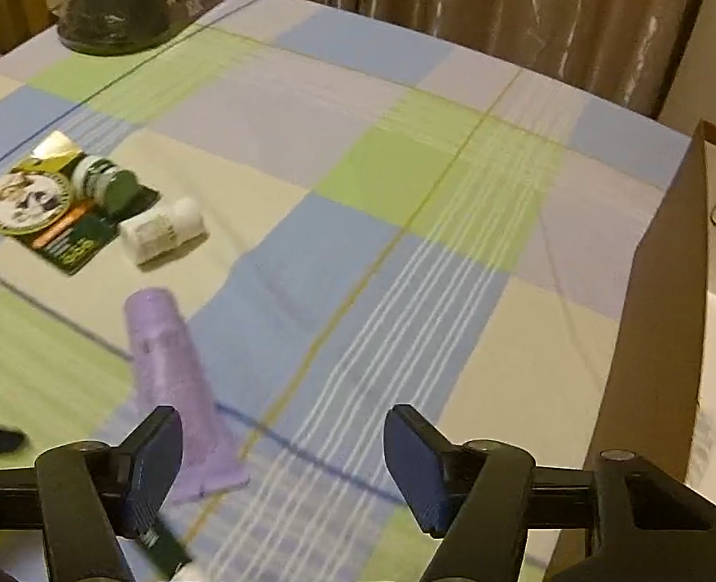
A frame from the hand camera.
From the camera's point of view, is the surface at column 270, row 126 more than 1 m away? no
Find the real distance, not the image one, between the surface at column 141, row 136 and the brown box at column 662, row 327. 0.365 m
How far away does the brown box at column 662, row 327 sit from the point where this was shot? 0.257 m
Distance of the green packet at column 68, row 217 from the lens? 0.358 m
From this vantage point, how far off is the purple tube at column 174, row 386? 0.274 m
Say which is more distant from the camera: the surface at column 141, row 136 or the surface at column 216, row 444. the surface at column 141, row 136
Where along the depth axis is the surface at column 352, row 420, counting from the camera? 0.293 m
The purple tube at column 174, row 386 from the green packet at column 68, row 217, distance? 0.160 m
